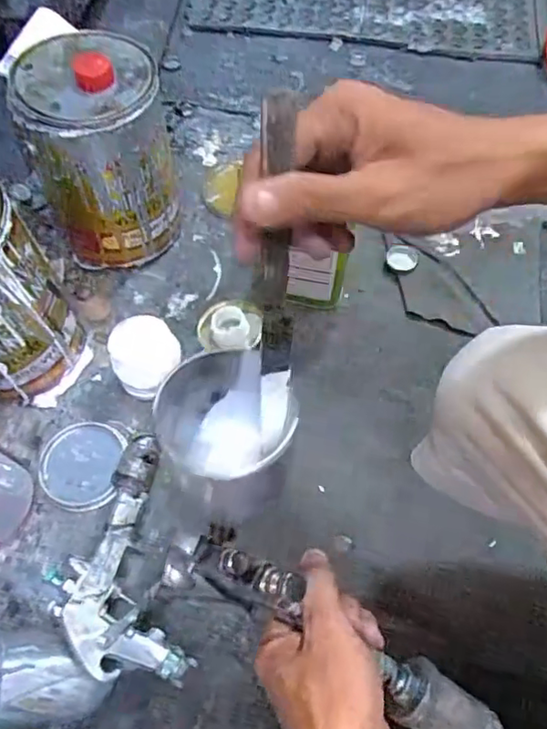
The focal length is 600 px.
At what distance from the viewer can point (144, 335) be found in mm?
660

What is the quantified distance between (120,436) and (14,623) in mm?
210

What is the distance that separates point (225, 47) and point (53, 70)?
0.451m

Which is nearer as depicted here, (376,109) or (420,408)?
(376,109)

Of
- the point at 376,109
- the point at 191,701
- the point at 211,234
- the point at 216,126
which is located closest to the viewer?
the point at 376,109

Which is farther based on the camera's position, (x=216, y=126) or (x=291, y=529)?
(x=216, y=126)

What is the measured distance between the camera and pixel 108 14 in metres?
0.960

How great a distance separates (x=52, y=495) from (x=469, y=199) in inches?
21.39

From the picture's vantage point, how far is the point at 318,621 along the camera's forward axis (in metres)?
0.327

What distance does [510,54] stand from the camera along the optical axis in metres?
0.981

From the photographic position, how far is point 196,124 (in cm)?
91.6

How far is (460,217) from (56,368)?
1.756ft

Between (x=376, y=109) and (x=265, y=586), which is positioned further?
(x=265, y=586)

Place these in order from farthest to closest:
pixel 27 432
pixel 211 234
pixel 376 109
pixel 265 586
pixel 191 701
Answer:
pixel 211 234 > pixel 27 432 > pixel 191 701 > pixel 265 586 > pixel 376 109

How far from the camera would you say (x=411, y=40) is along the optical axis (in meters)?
1.003

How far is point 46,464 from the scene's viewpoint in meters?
0.657

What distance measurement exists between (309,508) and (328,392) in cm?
13.4

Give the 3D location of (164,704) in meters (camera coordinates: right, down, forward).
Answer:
(-0.100, 0.312, 0.551)

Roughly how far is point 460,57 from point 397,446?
0.707 m

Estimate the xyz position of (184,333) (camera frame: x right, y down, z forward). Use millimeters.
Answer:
(-110, -38, 737)

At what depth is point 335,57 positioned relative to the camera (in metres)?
0.993

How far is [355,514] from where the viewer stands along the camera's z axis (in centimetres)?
63.6

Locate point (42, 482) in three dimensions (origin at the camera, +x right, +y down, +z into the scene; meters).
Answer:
(-0.250, 0.127, 0.650)
